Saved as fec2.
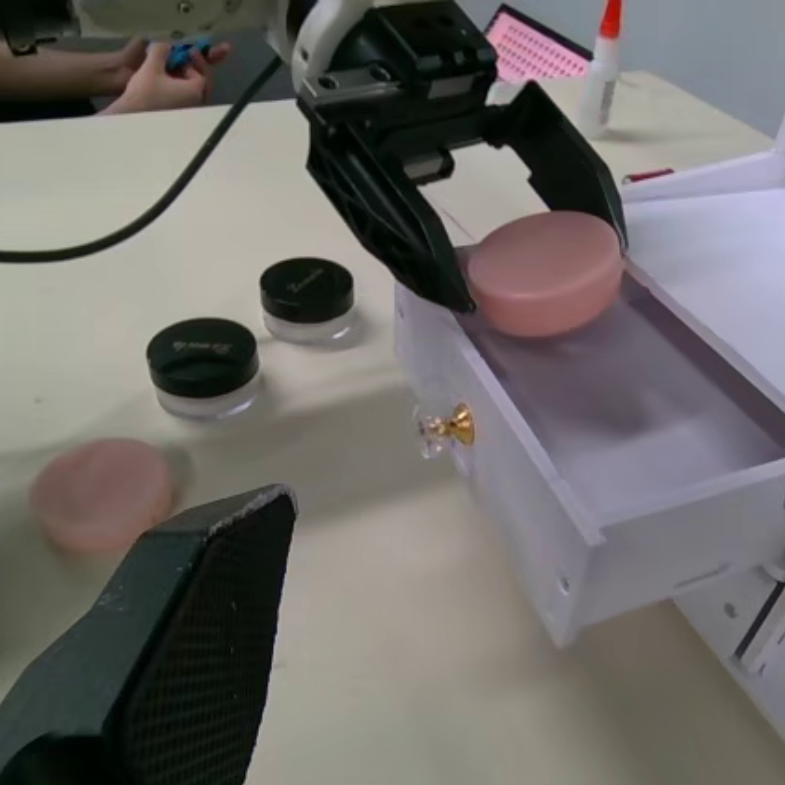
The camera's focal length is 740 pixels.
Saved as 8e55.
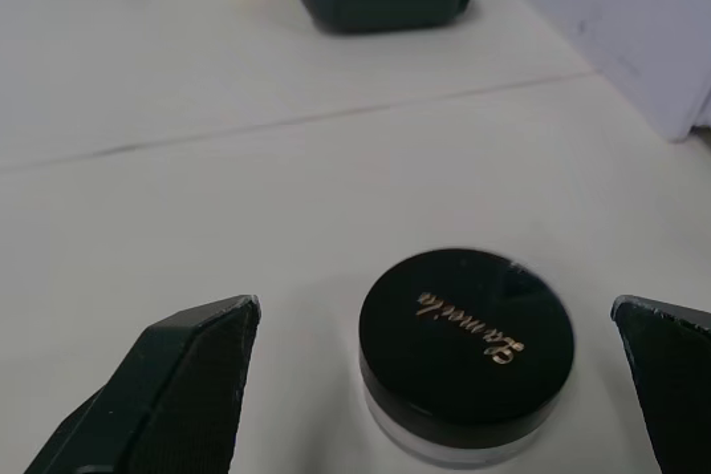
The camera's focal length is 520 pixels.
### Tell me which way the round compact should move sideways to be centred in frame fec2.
Right.

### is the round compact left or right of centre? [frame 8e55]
Right.

